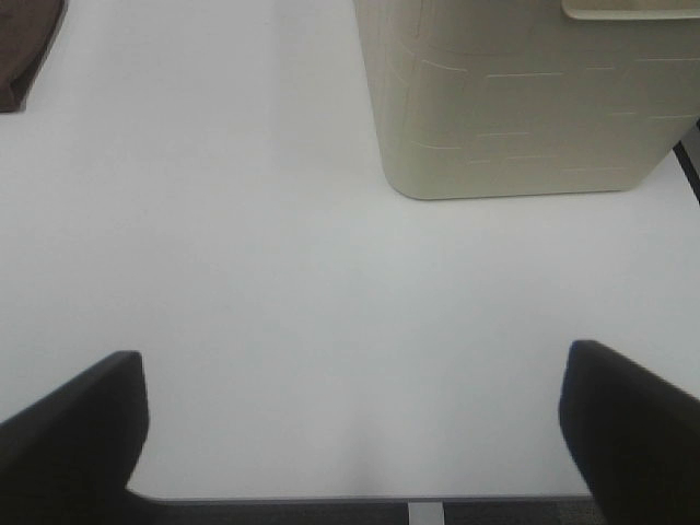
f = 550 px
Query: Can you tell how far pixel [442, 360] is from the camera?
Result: Around 35.3cm.
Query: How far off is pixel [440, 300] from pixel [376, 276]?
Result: It's about 4.7cm.
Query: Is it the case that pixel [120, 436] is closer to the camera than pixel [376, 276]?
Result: yes
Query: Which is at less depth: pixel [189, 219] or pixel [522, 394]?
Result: That's pixel [522, 394].
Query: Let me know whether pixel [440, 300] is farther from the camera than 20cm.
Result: yes
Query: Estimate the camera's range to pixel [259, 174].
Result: Maybe 43.2cm.
